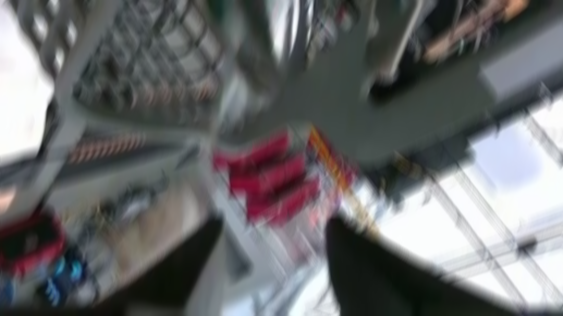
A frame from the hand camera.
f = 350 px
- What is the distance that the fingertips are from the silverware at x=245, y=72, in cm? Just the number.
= 6.2
